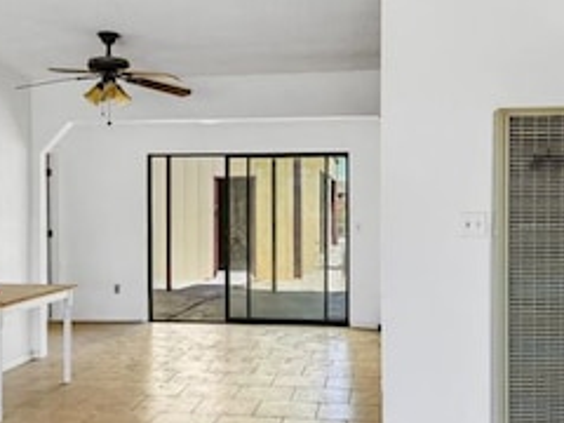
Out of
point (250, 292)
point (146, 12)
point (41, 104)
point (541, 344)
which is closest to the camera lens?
point (541, 344)

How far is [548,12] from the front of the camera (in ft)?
12.8

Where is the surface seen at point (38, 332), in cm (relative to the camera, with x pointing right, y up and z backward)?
(-202, -101, -757)

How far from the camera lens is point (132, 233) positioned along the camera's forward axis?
10351mm

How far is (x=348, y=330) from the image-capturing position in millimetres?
9936

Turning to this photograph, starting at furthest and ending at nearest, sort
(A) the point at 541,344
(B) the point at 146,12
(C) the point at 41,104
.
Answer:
(C) the point at 41,104, (B) the point at 146,12, (A) the point at 541,344

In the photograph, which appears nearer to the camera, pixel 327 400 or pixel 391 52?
pixel 391 52

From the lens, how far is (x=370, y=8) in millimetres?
5673

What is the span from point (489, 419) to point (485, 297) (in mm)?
487

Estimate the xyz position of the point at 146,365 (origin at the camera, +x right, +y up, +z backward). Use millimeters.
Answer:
(-1074, -1229, -7358)

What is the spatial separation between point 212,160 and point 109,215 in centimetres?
137

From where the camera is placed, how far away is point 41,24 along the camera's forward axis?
5.75 meters

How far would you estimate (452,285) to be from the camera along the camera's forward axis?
393 cm

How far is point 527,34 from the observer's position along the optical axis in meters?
3.89

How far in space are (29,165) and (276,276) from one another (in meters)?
3.97

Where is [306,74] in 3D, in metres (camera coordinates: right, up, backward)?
(0.18, 1.12, -7.97)

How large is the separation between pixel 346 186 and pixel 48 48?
451 centimetres

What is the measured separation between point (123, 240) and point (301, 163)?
2144mm

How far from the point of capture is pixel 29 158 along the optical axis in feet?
25.1

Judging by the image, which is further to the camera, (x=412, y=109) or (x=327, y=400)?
(x=327, y=400)

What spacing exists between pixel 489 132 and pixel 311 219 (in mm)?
6919

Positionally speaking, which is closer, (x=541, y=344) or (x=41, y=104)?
(x=541, y=344)

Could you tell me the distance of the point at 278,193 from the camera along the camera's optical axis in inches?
418
